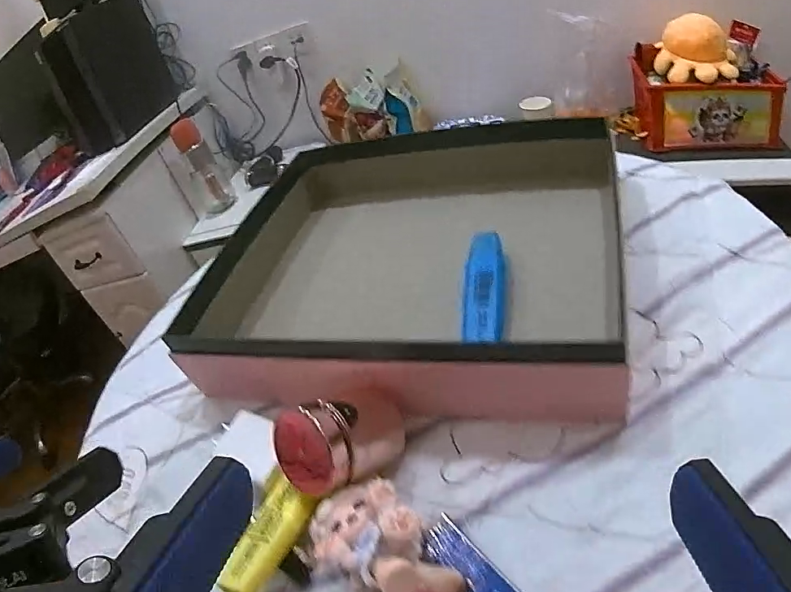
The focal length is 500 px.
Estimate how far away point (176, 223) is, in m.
1.112
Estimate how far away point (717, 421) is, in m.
0.227
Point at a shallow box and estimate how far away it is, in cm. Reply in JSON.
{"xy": [334, 287], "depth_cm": 37.0}
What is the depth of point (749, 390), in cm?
23.3
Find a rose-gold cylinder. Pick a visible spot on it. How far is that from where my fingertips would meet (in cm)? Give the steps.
Where the fingertips would meet: at (462, 460), depth: about 12.9 cm
Rose-gold cylinder: at (329, 445), depth: about 21.4 cm
Ahead = object depth - fingertip depth = 21.4 - 12.9 = 8.5 cm
Right of the fingertips: about -5.8 cm
Down from the fingertips: about 1.8 cm
Total distance = sqrt(ahead^2 + right^2 + down^2) = sqrt(8.5^2 + (-5.8)^2 + 1.8^2) = 10.4 cm
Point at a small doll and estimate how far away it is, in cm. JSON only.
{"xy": [361, 529], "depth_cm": 20.1}
